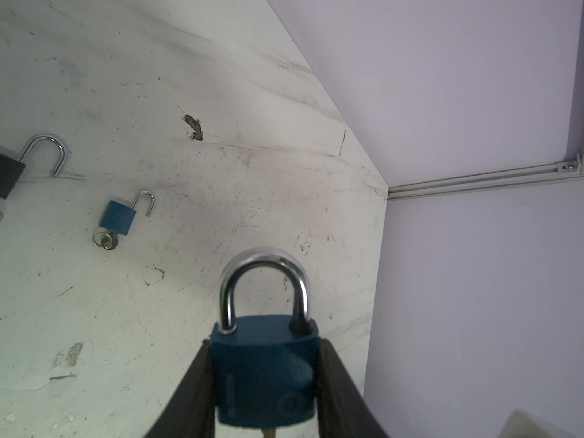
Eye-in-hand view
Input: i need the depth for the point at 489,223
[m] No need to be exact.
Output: 0.65
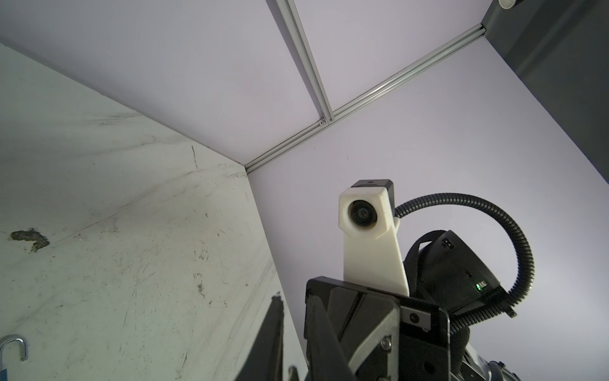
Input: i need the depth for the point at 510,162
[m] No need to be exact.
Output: 0.64
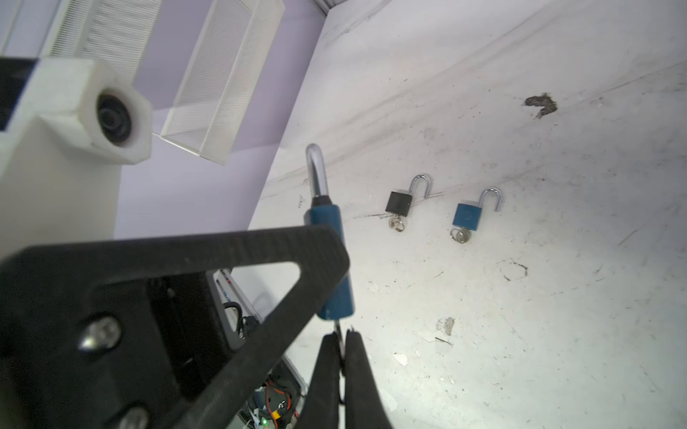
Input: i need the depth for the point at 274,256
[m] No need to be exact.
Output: 0.07
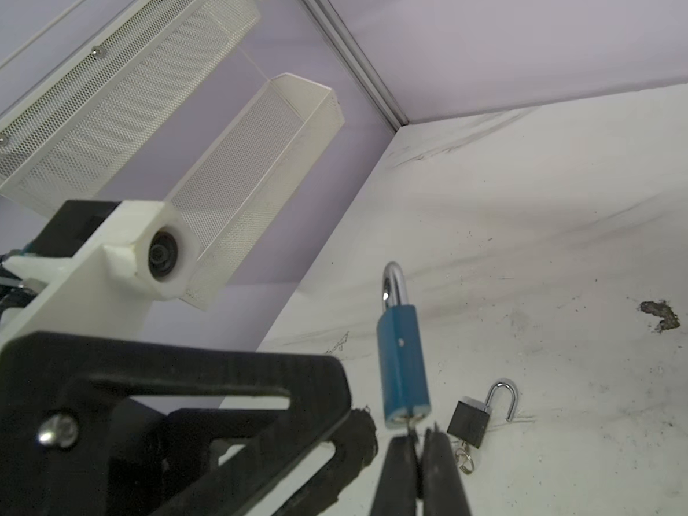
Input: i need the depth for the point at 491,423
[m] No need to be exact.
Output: 0.33
